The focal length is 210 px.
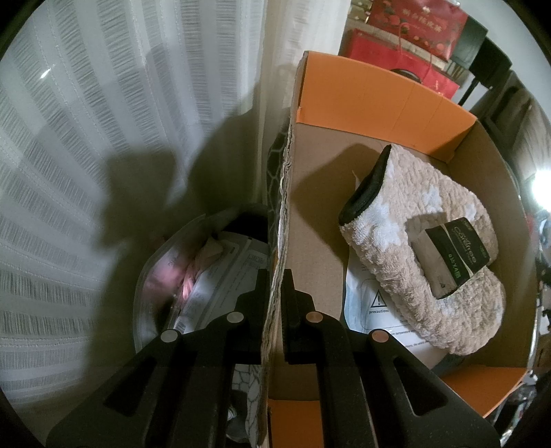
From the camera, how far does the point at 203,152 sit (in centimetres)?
26.6

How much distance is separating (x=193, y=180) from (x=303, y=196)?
0.175m

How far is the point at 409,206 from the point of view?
0.150 metres

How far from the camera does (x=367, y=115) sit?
20.1cm

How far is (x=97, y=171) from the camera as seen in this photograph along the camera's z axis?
14.9 centimetres

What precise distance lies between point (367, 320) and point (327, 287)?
4.5cm

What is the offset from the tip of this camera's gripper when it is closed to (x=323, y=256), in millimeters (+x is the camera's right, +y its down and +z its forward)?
(40, -7, 38)

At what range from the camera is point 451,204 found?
160 mm

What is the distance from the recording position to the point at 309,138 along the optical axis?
0.715ft

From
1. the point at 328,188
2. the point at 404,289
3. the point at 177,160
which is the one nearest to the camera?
the point at 404,289

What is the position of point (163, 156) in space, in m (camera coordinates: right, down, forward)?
(-0.120, -0.073, 0.200)

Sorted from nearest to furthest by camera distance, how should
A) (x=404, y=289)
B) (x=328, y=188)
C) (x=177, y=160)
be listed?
(x=404, y=289), (x=328, y=188), (x=177, y=160)

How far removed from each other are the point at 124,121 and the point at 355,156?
231mm

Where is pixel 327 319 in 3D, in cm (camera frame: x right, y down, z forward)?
(2.1, 3.8, 7.6)

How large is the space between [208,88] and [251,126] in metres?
0.087

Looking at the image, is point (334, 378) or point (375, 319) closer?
point (334, 378)

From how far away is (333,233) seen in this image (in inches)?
6.98

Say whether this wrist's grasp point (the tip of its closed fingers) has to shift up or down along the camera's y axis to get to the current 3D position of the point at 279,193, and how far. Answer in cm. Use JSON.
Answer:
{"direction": "up", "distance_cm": 4.7}

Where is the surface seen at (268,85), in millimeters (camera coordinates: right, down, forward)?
(-7, -168, 219)

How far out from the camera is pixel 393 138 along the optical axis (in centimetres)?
22.1

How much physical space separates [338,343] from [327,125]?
22.7 centimetres

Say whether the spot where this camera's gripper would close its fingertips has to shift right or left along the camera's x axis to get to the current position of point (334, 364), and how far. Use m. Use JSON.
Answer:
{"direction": "right", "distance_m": 0.020}

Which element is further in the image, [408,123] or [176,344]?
[408,123]

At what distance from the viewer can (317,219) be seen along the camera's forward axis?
0.594ft

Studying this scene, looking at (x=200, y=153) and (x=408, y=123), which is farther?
(x=200, y=153)

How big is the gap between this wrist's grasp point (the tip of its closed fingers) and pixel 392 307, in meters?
0.106

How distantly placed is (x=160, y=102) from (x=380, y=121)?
0.779ft
